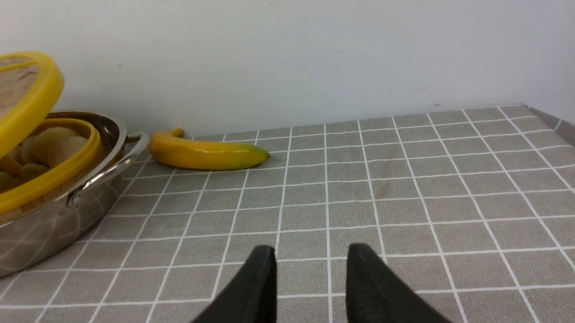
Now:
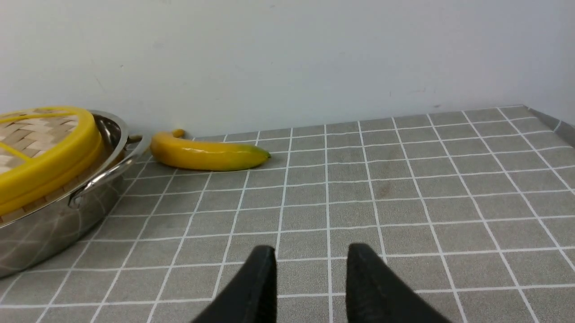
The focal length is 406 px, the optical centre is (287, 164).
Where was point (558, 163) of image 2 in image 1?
[558, 162]
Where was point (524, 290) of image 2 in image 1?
[524, 291]
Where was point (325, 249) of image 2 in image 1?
[324, 249]
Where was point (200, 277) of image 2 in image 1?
[199, 277]
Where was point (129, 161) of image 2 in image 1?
[127, 161]
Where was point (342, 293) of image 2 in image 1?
[342, 294]
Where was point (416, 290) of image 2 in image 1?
[416, 291]
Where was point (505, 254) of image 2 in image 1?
[505, 254]
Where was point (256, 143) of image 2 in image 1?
[255, 143]
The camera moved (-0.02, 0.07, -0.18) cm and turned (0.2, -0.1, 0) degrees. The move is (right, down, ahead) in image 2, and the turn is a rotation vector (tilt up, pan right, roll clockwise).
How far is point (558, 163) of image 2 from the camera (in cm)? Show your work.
Match in image 1: (558, 162)
Lens distortion: small
With the camera's turn undone = (558, 162) rotated by (-0.2, 0.1, 0) degrees = (559, 163)
Shift in x = 559 - 558 = 1 px, too small to triangulate
Estimated depth: about 38.9 cm
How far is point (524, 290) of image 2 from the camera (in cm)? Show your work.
Match in image 1: (524, 291)
Lens distortion: small
With the camera's turn undone = (524, 291) rotated by (-0.2, 0.1, 0) degrees = (525, 293)
Shift in y = 293 - 290 = 3 px, too small to triangulate
Estimated depth: about 27.6 cm
